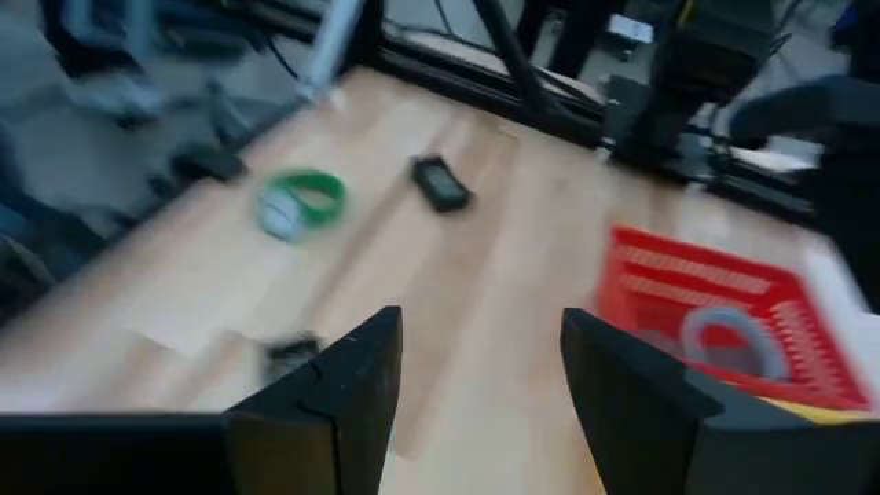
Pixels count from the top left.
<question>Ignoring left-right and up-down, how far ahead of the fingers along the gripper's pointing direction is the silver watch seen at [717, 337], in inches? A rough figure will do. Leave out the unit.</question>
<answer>7</answer>
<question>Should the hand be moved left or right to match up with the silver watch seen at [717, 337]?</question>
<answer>right</answer>
